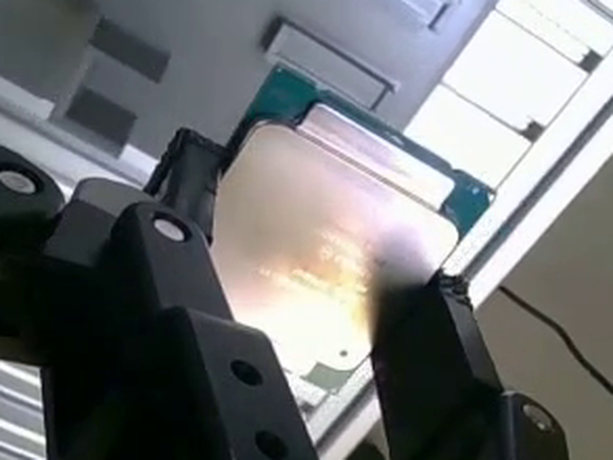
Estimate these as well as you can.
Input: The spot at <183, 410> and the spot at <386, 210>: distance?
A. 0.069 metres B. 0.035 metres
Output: A.
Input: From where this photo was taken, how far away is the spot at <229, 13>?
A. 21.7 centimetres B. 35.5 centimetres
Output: B.
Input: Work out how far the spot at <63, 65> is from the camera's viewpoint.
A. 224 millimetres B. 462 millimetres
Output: A.
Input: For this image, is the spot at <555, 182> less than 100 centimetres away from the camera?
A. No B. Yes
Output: B.
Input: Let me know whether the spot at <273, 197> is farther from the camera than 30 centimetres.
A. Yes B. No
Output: B.
